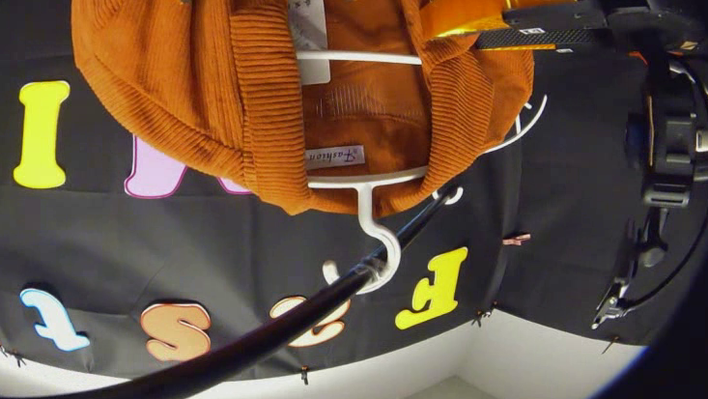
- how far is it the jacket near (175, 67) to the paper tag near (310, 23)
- 10.7 centimeters.
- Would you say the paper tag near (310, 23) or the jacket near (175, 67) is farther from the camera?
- The paper tag.
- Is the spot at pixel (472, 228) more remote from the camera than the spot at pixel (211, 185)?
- Yes.
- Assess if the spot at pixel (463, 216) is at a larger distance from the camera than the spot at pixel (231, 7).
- Yes.
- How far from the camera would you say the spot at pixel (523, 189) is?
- 103.1 centimeters.
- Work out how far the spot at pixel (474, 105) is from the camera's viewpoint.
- 21.8 centimeters.
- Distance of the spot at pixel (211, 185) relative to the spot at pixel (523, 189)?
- 103.2 centimeters.
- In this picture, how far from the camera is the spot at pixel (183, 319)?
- 70.4 centimeters.
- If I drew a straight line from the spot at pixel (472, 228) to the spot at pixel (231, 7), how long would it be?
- 103.8 centimeters.
